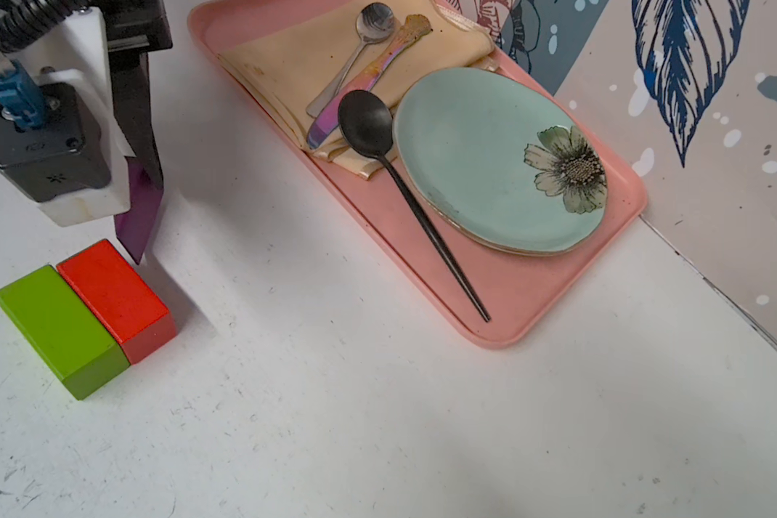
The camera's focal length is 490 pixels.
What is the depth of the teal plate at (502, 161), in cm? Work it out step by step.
Physical span: about 19.3 cm
Opposite edges: (411, 88), (589, 234)
Span in pixels = sqrt((589 - 411)^2 + (234 - 88)^2) = 230 px
Distance = focal length * physical span / span in pixels = 490 * 19.3 / 230 = 41.1 cm
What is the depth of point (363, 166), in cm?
39.6
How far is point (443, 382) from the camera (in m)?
0.332
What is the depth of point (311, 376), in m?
0.309
